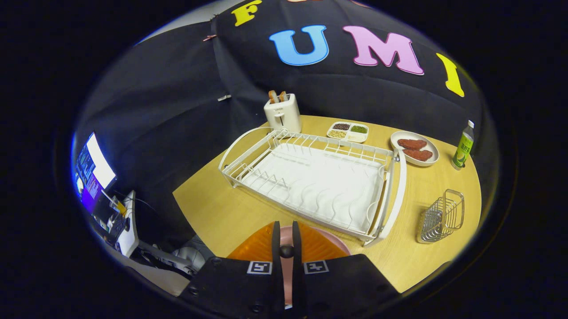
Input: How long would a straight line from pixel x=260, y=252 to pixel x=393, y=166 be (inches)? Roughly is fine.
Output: 12 inches.
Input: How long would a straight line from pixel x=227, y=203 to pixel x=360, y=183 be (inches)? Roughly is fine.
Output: 14 inches.
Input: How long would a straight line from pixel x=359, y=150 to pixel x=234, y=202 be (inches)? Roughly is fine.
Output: 17 inches.
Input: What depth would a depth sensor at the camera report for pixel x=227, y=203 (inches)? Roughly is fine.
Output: 15 inches.
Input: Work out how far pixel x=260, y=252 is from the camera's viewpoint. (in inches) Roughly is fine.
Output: 3 inches.
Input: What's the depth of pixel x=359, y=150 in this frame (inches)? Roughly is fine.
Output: 17 inches.
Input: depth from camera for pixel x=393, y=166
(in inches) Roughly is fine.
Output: 10 inches.
